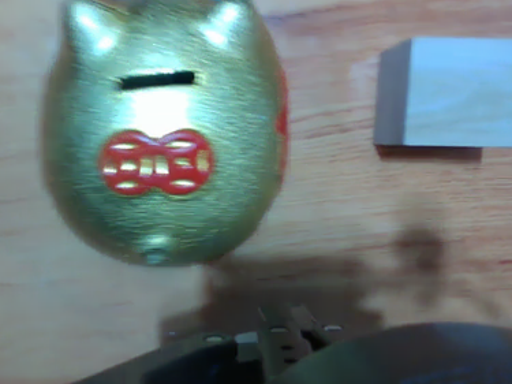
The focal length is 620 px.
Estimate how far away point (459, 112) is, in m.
0.328
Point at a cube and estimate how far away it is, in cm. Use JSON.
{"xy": [452, 78], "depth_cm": 32.7}
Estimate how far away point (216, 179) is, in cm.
27.6
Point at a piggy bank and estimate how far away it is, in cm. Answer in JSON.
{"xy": [164, 114], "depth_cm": 27.0}
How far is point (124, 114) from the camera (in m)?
0.272
